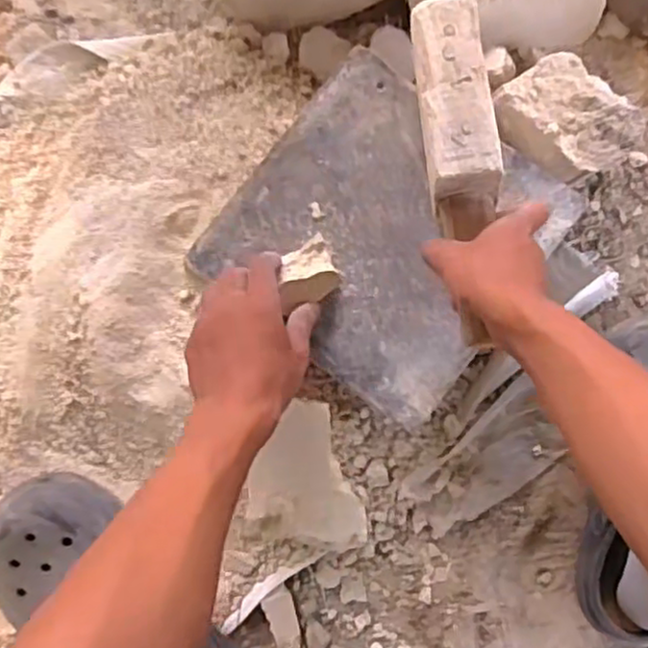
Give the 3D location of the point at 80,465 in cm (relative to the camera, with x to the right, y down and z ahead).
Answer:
(-19.3, 11.8, 61.3)

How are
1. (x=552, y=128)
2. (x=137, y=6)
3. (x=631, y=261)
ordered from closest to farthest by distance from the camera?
(x=552, y=128)
(x=631, y=261)
(x=137, y=6)

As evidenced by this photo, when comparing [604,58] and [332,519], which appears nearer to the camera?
[332,519]

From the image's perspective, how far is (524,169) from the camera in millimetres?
594

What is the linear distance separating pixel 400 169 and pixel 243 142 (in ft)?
0.470

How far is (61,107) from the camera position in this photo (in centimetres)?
68.9

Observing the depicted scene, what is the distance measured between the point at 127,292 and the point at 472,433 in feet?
1.022

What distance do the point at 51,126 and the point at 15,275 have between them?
0.483 ft

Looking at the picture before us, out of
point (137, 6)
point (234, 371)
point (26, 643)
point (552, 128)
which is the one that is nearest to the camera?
point (26, 643)

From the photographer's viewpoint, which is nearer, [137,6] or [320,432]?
[320,432]

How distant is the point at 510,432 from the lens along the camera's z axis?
0.619 metres

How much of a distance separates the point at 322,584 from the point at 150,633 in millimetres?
345

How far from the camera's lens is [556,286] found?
2.073 ft

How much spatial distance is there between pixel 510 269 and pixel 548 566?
0.301 m

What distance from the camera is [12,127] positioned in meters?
0.698

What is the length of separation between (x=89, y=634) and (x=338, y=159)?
0.433 meters

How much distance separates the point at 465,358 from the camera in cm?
57.4

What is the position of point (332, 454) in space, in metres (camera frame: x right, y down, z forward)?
(0.011, 0.111, 0.601)

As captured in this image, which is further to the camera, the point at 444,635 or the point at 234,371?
the point at 444,635

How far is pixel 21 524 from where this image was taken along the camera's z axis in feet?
1.777

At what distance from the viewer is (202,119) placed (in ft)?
2.173

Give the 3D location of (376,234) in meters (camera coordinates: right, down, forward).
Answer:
(0.048, -0.074, 0.605)

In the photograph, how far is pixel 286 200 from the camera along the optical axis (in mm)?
615
